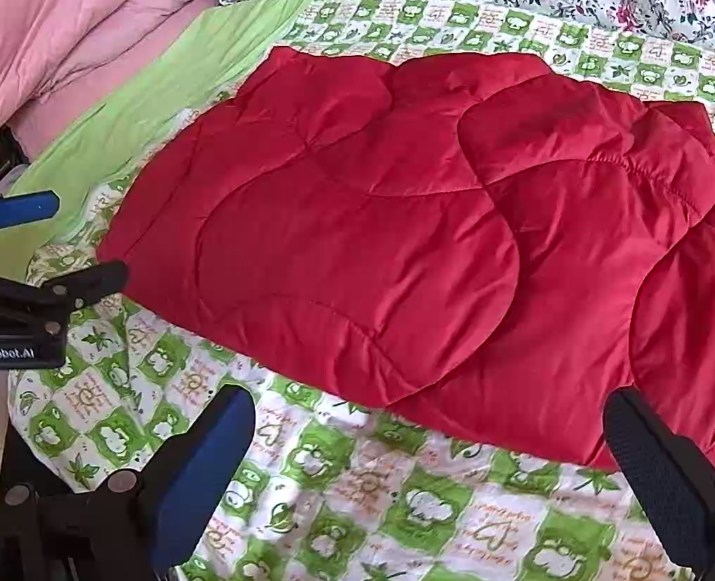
Give me the difference in range between the point at 402,406 and the point at 637,302, the first being farther. Use cm.
Answer:
4.5 cm.
Where along the depth axis is the point at 445,500, counting from the camera (cm)?
Answer:
21.3 cm.
How far into the scene is the point at 483,308, counting from the camera (cm)?
Answer:
19.8 cm.
distance from camera to the point at 281,580 (cm)?
Answer:
22.2 cm.
The point at 491,164 is how far from the camera (cm)?
Answer:
24.5 cm.
Find the distance between the point at 320,381 and the camera. Use cm.
Answer:
25.1 cm.
